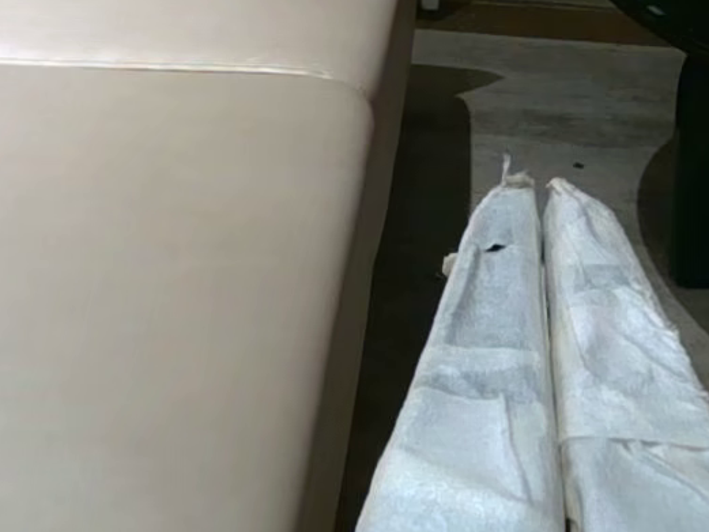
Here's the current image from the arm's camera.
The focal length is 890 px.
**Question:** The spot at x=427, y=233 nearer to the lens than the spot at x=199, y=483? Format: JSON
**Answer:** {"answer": false}

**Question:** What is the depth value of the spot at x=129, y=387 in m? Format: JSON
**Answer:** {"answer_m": 0.460}

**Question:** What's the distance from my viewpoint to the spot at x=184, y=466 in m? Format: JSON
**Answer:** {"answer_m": 0.422}

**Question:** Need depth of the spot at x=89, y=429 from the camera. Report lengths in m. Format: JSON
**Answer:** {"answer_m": 0.437}

